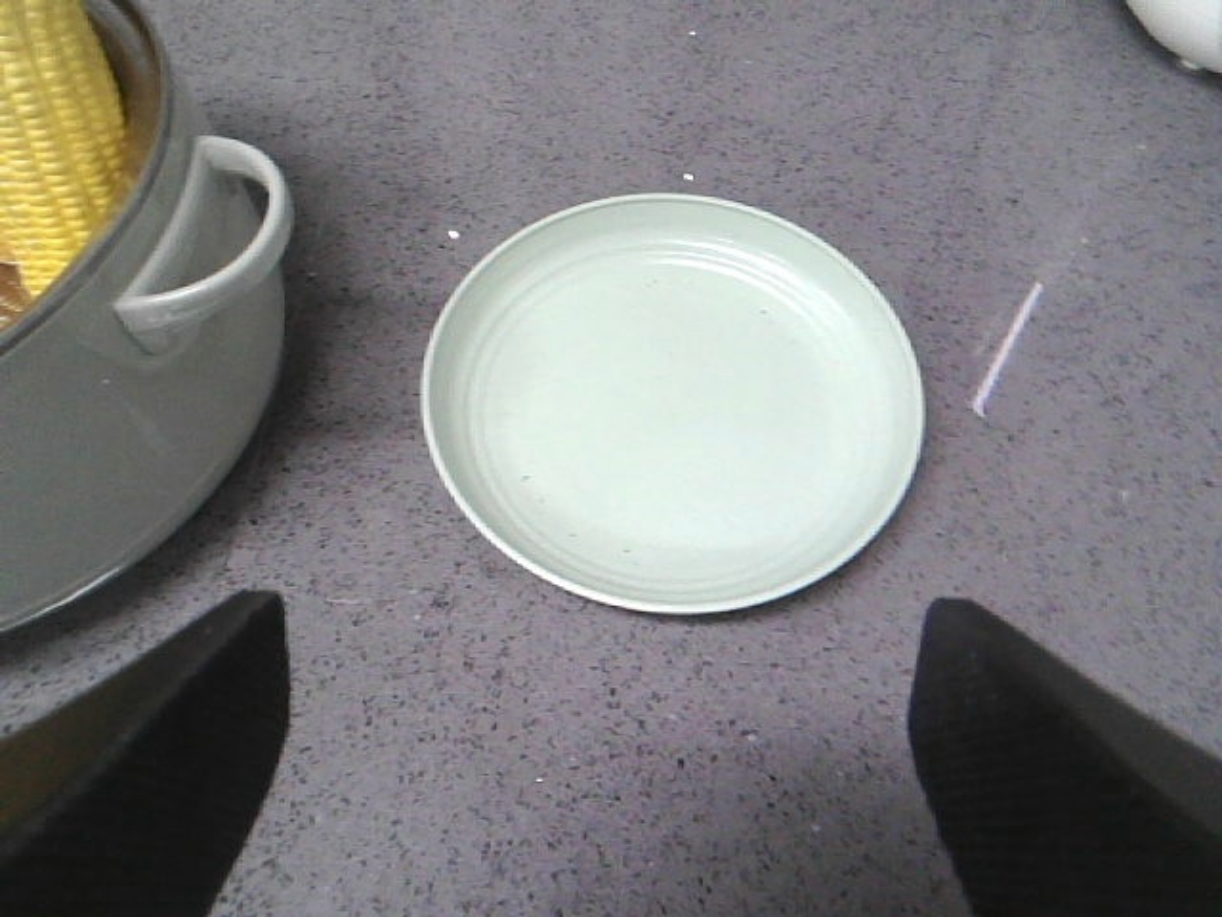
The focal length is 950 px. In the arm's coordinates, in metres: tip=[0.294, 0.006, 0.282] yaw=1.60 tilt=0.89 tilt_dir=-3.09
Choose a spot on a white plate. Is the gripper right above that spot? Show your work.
White plate: pixel (673, 390)
Spot straight below the gripper: (614, 856)
Offset right in the image: about 0.023 m
Offset up in the image: about 0.177 m
Image right, in the arm's axes = (cos(yaw), sin(yaw)) = (cos(1.60), sin(1.60)) = (-0.029, 1.000)
Image up, in the arm's axes = (-sin(yaw), cos(yaw)) = (-1.000, -0.029)
Move = offset right * image right + offset up * image up = 0.023 * (-0.029, 1.000) + 0.177 * (-1.000, -0.029) = (-0.178, 0.018) m
New position = tip + move = (0.294, 0.006) + (-0.178, 0.018) = (0.116, 0.024) m
Length of the move = sqrt((-0.178)^2 + 0.018^2) = 0.179 m
Lined up (within 0.02 m)? 0.179 >= 0.02, so no
